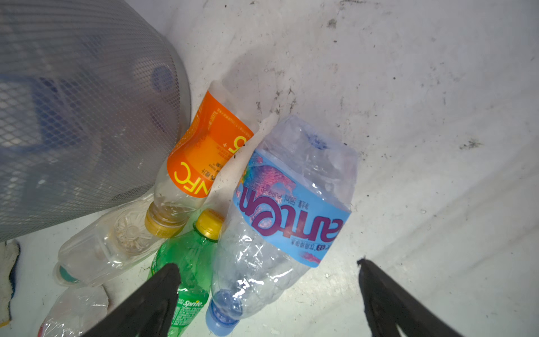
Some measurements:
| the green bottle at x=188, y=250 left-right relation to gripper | left |
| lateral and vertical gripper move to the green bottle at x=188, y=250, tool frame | left: 74 mm, down: 66 mm |
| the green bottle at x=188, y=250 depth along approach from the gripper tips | 67 mm |
